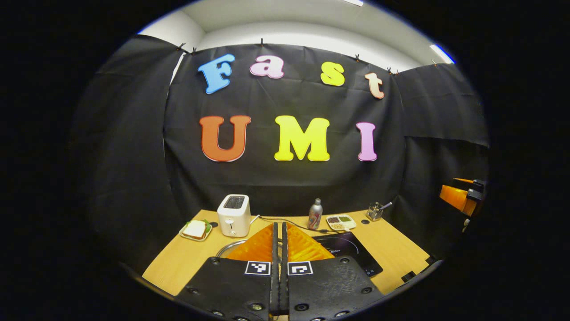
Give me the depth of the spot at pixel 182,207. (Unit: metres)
The depth is 0.699 m.
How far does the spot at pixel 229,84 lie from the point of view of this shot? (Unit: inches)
Somewhere near 26.1 in.
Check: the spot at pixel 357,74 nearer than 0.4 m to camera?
no
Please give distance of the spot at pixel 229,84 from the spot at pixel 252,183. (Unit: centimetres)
Roughly 67.3 cm in a straight line.
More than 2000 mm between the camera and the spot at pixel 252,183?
no
